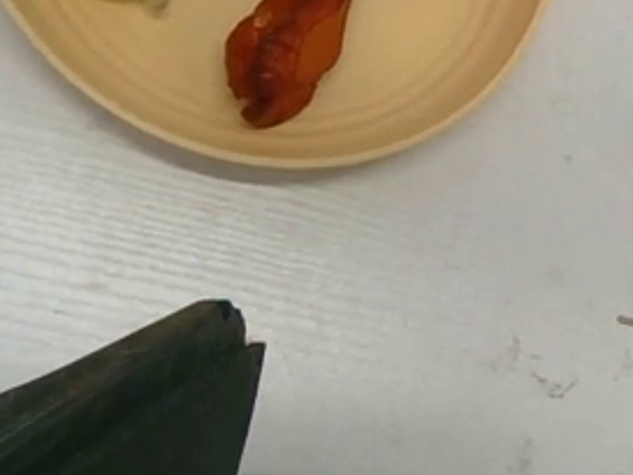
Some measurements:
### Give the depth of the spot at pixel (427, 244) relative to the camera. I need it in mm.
376 mm.

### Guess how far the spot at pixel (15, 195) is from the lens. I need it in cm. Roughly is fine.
36 cm.

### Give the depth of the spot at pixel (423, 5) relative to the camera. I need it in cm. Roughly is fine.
38 cm.

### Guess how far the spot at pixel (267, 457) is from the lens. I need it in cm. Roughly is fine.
36 cm.

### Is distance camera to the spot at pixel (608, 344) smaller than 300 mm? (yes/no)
No.

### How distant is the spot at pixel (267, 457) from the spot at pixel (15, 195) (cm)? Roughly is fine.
12 cm.

